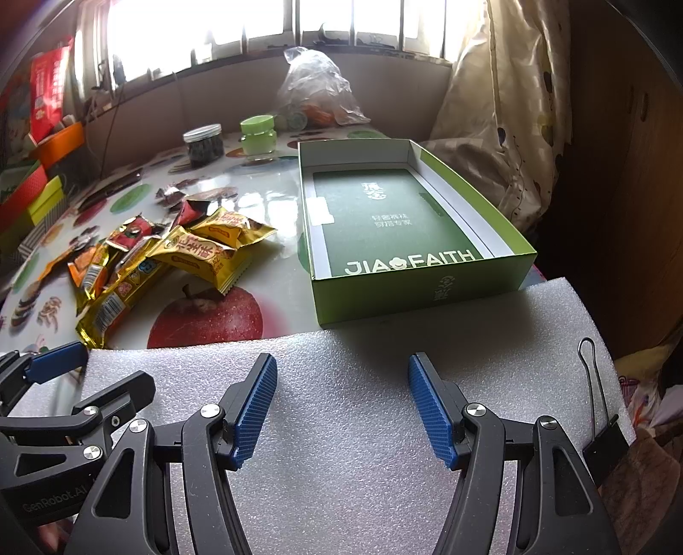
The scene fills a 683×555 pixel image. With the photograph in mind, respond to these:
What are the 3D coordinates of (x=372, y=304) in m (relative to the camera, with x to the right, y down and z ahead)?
(0.018, 0.007, 0.142)

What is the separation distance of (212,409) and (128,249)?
0.640 ft

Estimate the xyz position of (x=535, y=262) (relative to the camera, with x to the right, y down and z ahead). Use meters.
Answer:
(0.582, -0.085, 0.627)

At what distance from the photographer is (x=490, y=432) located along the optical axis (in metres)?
0.06

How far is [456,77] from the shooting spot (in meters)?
0.50

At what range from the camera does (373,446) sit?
0.10 m

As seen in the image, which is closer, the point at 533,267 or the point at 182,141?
the point at 533,267

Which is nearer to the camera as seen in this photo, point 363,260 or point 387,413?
point 387,413

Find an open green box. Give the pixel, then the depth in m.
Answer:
(410, 239), 0.201 m

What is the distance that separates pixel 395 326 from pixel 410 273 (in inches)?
1.26

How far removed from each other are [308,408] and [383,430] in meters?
0.04

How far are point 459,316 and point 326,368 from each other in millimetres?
83

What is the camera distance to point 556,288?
0.15 m

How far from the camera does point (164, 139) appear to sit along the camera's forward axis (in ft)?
1.66

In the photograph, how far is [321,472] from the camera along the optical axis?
0.09 metres

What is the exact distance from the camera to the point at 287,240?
20.6cm

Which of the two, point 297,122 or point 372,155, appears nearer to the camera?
point 372,155

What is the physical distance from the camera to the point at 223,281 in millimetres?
166
